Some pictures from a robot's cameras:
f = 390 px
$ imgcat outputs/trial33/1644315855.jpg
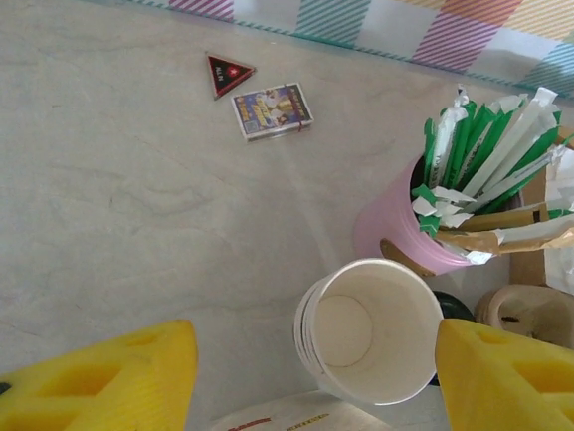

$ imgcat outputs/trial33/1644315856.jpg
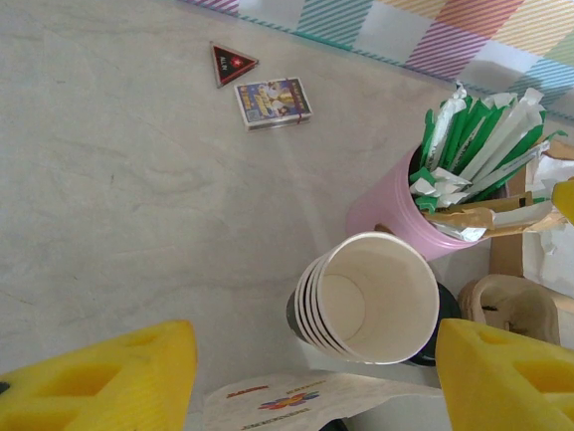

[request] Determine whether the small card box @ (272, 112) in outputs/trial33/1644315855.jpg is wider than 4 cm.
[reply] yes
